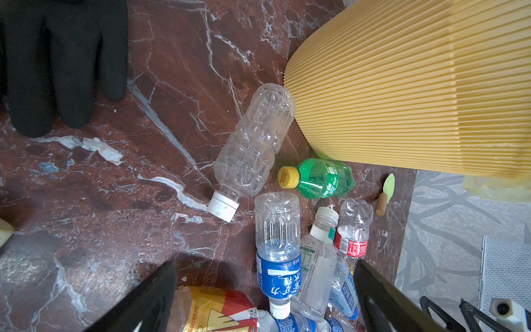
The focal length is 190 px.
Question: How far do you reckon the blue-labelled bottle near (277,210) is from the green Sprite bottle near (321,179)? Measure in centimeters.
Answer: 9.0 centimeters

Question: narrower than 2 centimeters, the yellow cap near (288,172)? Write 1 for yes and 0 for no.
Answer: 0

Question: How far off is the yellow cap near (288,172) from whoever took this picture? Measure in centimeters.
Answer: 26.3 centimeters

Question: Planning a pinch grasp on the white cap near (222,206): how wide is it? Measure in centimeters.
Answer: 2.9 centimeters

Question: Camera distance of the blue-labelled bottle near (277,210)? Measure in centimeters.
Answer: 23.4 centimeters

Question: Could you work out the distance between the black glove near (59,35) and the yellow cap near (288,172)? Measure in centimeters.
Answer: 24.6 centimeters

